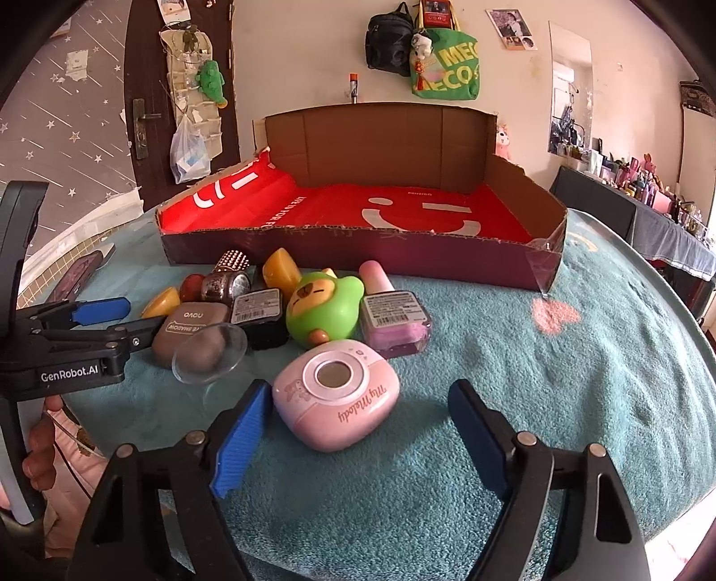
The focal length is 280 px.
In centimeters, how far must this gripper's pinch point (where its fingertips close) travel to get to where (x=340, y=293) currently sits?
4.7

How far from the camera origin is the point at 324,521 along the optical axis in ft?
0.258

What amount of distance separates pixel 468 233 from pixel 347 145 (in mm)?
243

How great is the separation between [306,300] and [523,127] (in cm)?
156.9

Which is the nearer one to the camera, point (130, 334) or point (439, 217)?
point (130, 334)

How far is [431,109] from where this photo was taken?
1.004ft

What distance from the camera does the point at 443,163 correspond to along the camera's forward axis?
35.5 cm

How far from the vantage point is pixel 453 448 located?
3.98 inches

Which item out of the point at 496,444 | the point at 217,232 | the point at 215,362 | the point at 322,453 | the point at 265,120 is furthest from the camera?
the point at 265,120

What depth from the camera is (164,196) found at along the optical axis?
84.0cm

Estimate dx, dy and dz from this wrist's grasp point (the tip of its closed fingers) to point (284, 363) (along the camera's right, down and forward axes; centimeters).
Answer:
(-4.1, -0.8, 1.3)

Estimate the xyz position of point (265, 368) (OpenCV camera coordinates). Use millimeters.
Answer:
(-50, 31, 139)

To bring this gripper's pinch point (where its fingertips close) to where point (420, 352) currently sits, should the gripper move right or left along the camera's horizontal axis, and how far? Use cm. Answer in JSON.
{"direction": "right", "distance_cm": 3.2}

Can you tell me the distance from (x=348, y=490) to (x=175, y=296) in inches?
6.56

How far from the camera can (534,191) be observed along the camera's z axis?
186 millimetres

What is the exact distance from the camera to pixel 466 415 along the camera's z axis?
3.58 inches

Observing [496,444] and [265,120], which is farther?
[265,120]

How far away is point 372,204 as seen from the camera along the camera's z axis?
0.330 meters

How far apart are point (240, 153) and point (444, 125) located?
1.448 meters

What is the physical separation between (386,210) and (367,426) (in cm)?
27.0

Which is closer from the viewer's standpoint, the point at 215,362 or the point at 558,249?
the point at 215,362

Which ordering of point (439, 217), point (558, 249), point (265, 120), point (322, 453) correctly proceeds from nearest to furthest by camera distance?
1. point (322, 453)
2. point (558, 249)
3. point (439, 217)
4. point (265, 120)

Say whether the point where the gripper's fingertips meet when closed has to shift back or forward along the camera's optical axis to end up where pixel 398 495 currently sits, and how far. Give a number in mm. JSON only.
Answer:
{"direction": "back", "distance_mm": 43}

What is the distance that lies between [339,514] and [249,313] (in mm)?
113

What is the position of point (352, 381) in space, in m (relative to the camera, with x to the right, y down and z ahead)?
(-0.002, 0.027, 0.105)

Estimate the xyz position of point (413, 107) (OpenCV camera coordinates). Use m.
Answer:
(0.079, -0.294, 0.309)

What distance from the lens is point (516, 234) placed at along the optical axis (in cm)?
22.8
